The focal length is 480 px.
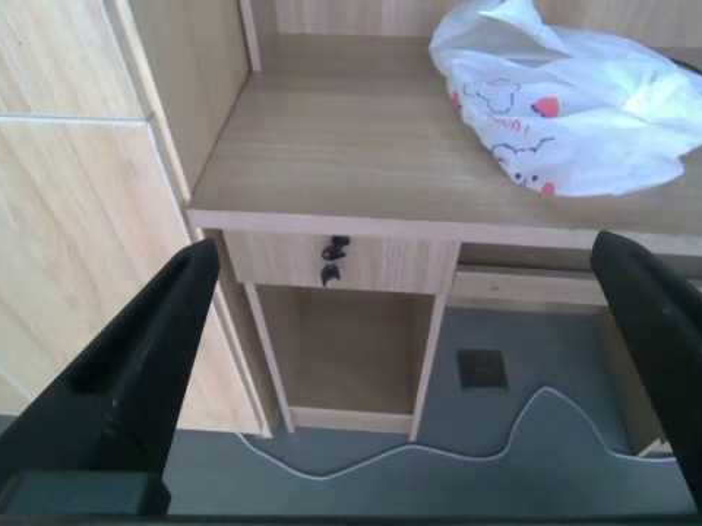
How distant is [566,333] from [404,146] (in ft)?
2.492

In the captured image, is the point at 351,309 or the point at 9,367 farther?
the point at 351,309

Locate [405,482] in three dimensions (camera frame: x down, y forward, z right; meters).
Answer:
(0.431, 0.926, 0.107)

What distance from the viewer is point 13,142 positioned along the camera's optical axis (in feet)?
1.521

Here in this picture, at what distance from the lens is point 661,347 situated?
98 mm

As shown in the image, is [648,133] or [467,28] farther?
[467,28]

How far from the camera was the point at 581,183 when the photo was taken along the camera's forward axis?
1.578 feet

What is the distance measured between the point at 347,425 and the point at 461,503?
10.30 inches

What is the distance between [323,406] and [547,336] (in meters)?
0.557

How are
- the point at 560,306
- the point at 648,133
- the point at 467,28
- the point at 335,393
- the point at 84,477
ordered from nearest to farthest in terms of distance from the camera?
the point at 84,477 → the point at 648,133 → the point at 467,28 → the point at 335,393 → the point at 560,306

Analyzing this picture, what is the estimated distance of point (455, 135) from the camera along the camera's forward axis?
0.600 metres

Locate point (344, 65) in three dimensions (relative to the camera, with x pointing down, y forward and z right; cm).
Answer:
(-29.2, 71.3, -1.0)

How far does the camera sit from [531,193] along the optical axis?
53.2cm

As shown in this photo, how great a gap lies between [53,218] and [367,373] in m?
0.625

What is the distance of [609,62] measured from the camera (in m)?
0.458

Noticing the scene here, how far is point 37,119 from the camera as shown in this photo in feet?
1.459

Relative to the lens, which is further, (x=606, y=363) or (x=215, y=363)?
(x=606, y=363)

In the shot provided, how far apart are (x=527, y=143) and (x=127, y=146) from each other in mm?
400

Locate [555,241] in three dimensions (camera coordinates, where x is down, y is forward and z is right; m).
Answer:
(-0.022, 0.507, 0.217)

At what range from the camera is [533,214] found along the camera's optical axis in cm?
51.1

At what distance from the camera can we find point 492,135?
21.05 inches

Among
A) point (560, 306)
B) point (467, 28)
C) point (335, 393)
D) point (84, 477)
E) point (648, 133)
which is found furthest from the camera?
point (560, 306)

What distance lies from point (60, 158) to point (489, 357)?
91.2 cm
